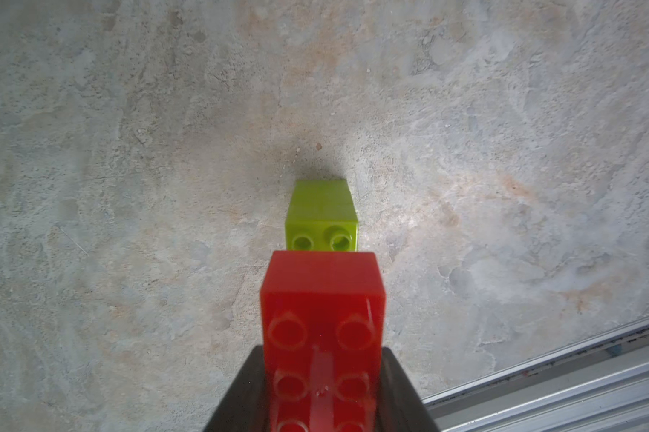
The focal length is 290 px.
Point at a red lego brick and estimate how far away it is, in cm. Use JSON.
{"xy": [321, 292], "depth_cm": 6.6}
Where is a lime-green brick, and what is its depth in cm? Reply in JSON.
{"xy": [321, 219], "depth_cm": 12.3}
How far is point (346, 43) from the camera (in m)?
0.145
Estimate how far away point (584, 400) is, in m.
0.231
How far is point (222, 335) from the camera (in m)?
0.207
